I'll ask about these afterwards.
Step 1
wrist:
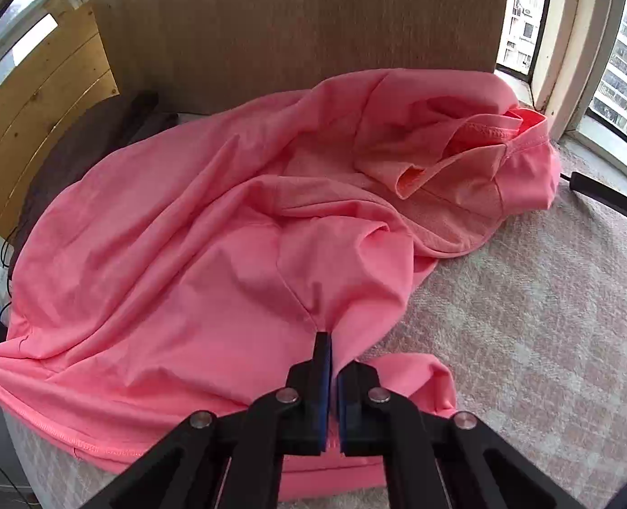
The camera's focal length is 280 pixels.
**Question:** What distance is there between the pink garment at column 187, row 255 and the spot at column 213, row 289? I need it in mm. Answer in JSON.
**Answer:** {"result_mm": 31}

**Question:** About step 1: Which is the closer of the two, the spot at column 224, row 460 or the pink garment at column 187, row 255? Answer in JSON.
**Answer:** {"result": "spot at column 224, row 460"}

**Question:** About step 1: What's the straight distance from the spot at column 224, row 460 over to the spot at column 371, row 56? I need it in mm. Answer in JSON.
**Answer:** {"result_mm": 207}

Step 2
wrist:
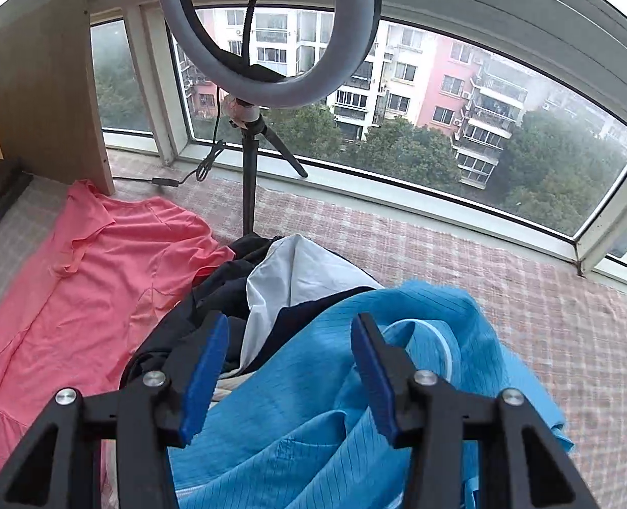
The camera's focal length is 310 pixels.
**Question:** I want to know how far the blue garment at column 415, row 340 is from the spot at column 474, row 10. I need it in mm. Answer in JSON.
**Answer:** {"result_mm": 333}

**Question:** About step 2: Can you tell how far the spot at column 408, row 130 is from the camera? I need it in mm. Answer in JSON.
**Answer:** {"result_mm": 459}

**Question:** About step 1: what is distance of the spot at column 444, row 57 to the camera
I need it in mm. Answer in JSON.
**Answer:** {"result_mm": 114}

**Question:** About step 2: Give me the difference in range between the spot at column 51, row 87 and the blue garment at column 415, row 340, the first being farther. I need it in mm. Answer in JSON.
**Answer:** {"result_mm": 162}

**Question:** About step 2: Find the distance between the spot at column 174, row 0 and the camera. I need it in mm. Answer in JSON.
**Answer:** {"result_mm": 242}

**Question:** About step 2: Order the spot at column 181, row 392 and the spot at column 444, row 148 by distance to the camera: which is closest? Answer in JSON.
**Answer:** {"result": "spot at column 181, row 392"}

